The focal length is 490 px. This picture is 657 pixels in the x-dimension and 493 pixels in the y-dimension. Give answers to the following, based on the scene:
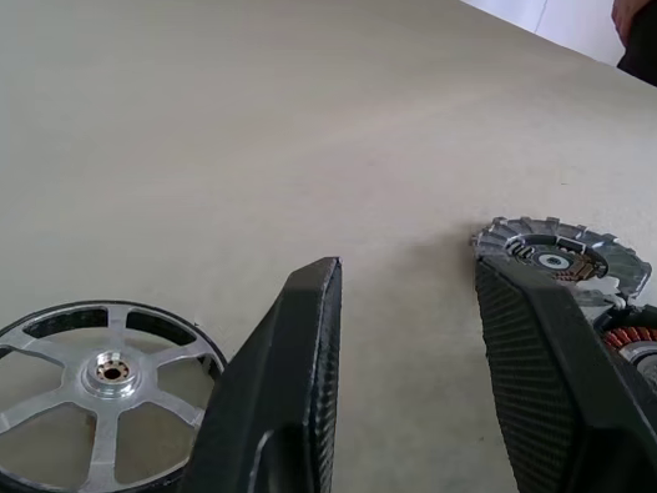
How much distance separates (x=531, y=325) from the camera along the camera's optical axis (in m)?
0.072

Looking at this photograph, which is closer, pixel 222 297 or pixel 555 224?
pixel 222 297

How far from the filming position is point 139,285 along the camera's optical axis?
0.222 m

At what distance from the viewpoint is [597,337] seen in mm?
68

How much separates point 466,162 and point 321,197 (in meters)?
0.120

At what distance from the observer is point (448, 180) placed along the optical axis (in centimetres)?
32.3

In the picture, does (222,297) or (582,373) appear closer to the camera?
(582,373)

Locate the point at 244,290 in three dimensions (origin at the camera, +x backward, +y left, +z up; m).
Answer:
(-0.230, 0.039, -0.020)

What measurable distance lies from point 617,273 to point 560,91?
300mm

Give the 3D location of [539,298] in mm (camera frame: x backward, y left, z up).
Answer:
(-75, -33, -8)

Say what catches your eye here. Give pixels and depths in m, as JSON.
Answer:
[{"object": "spoked rotor", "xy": [80, 407], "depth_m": 0.157}]

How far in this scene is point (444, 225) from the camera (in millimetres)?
287

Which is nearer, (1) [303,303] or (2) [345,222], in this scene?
(1) [303,303]

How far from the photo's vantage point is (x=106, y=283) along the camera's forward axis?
0.219 metres

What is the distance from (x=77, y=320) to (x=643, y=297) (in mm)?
272

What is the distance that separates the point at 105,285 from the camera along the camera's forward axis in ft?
0.718

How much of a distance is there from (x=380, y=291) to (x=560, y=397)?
0.178 metres

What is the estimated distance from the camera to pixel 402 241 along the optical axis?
0.891ft
